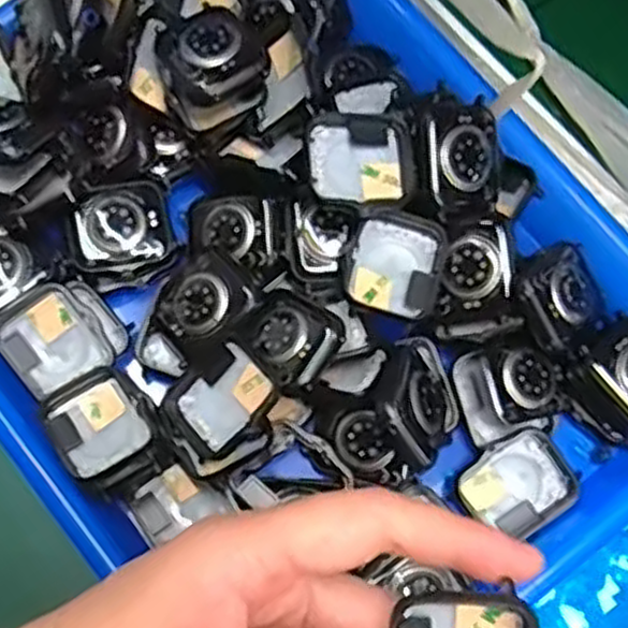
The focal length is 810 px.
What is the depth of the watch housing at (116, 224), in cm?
33.5
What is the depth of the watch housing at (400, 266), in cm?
32.2
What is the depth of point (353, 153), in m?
0.31
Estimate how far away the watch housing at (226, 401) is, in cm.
31.5
